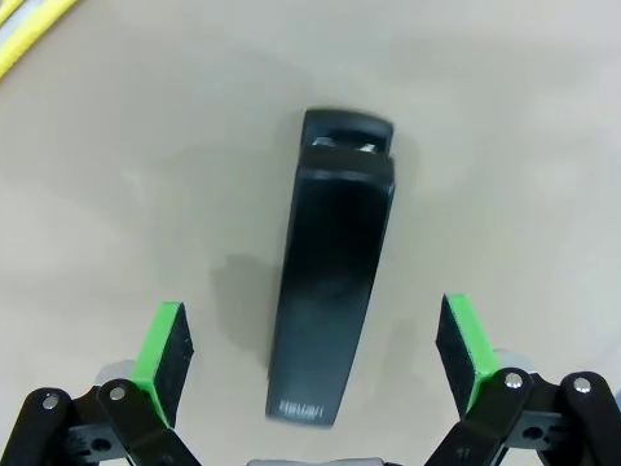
Depth of the table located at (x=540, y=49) from the viewer?
[1] 11.0 in
[2] 2.0 in
[3] 6.3 in
[4] 3.6 in
Answer: 3
I'm curious how wide the black stapler is.
[1] 1.0 in
[2] 0.6 in
[3] 0.3 in
Answer: 1
Say how far the table is from the black stapler located at (x=333, y=245).
[1] 8.9 in
[2] 4.3 in
Answer: 2
